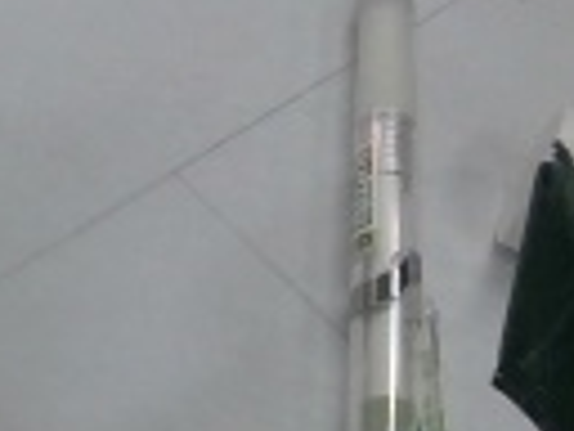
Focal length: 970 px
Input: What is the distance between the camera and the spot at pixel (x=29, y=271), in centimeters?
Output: Approx. 16.0 centimeters.
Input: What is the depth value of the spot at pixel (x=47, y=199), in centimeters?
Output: Approx. 16.9 centimeters.
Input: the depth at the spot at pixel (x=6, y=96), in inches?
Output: Approx. 7.2 inches.
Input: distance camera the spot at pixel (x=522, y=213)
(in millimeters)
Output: Approx. 188 millimeters.
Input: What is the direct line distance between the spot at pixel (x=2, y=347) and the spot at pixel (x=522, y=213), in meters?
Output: Approx. 0.097 meters.
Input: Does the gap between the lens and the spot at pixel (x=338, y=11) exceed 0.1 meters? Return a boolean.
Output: True
